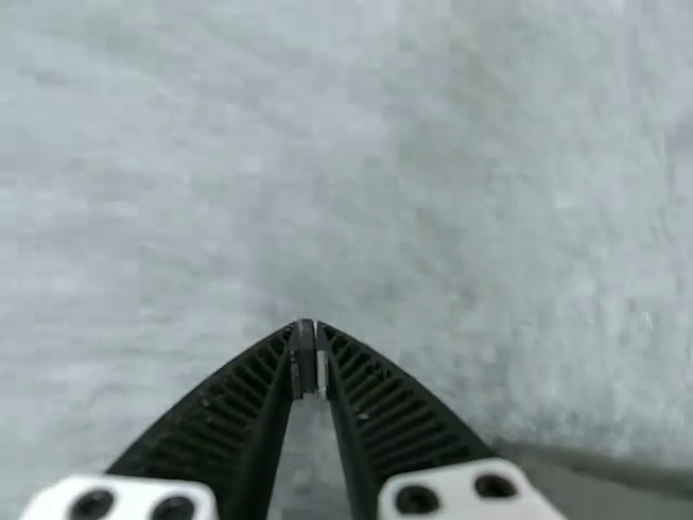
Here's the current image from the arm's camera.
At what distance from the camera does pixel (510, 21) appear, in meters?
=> Around 0.155 meters.
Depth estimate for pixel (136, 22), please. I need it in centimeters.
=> Approximately 12.7 centimeters.
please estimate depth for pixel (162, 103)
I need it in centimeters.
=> 12.8 centimeters.
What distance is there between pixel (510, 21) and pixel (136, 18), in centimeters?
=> About 11.0 centimeters apart.
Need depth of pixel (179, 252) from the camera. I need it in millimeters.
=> 129 millimeters from the camera.
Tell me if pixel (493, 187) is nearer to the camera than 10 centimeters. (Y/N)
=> N
